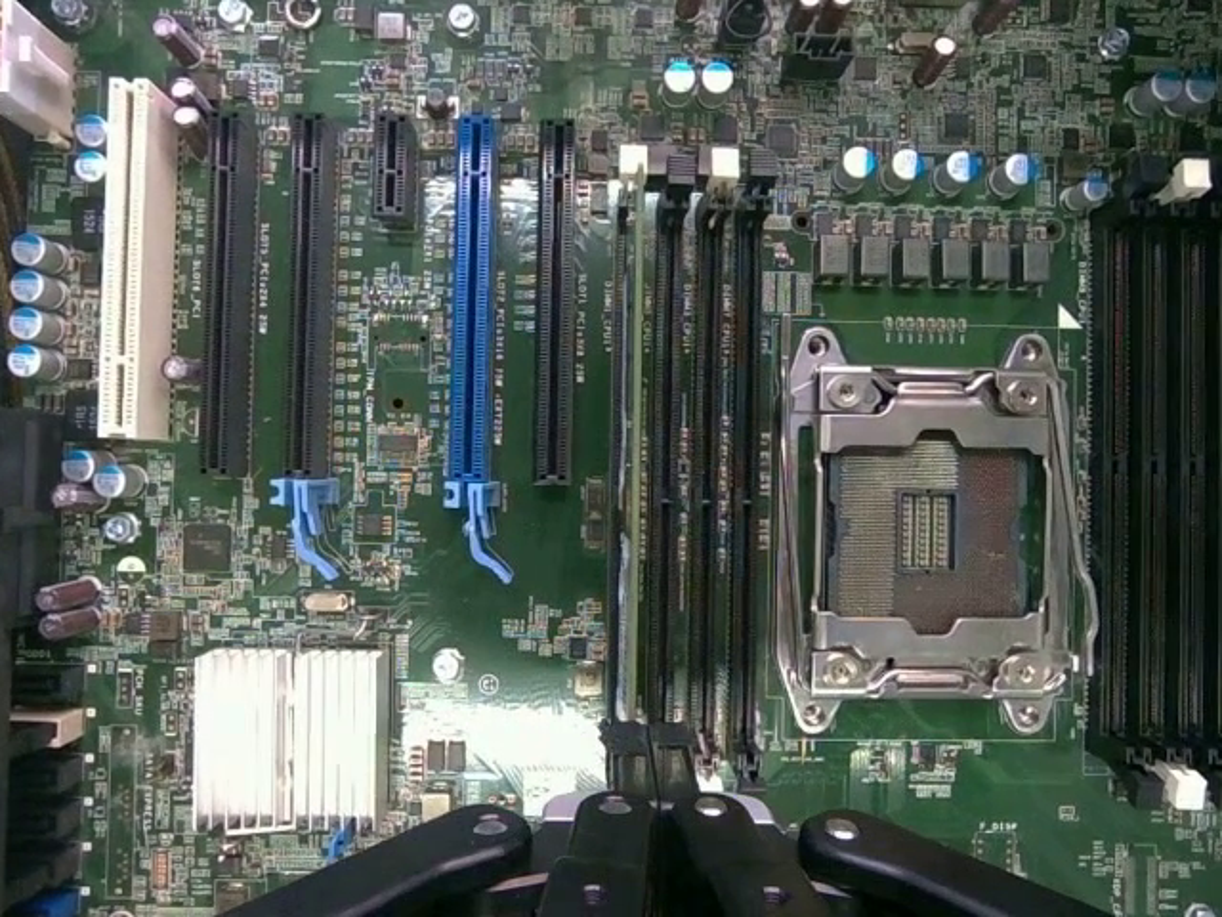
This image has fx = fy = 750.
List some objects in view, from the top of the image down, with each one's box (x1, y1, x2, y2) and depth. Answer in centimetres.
green motherboard: [17, 0, 1222, 917], 19.4 cm
silver metal heatsink: [193, 650, 390, 835], 18.1 cm

